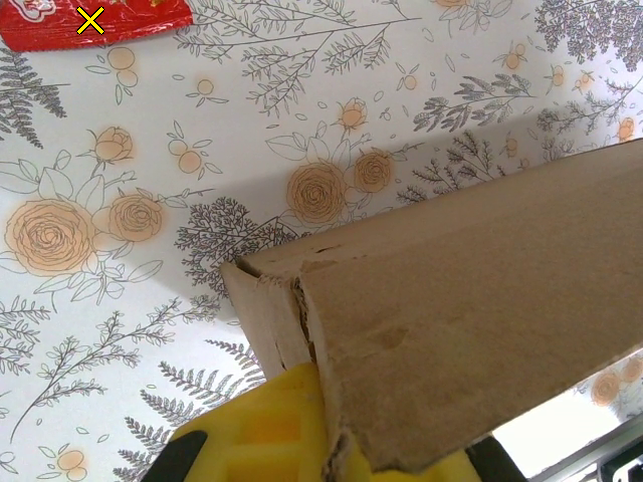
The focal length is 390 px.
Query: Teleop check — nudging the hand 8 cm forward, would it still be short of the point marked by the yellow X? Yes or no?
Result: Yes
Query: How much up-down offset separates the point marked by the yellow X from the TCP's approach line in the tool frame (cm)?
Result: Just 8.6 cm up.
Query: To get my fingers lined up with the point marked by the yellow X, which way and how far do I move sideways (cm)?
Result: It comes to 11.4 cm left.
